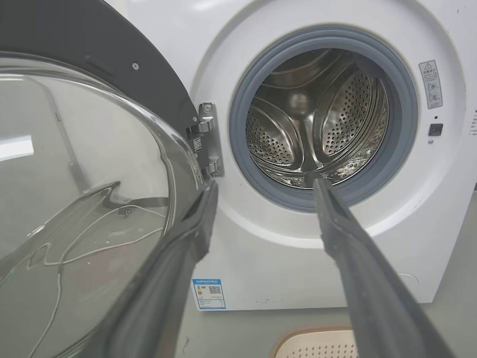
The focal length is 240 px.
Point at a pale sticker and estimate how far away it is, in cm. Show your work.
Location: (428, 66)
Edges: (426, 61), (436, 107)
Apparent size = √((436 − 426)² + (107 − 61)²) = 47 px
Physical size ≈ 8.1 cm
Depth = focal length × physical size / apparent size = 240 × 8.1 / 47 = 41.4 cm
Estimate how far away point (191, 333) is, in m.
0.606
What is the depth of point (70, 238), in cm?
24.3
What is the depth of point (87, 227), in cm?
25.5
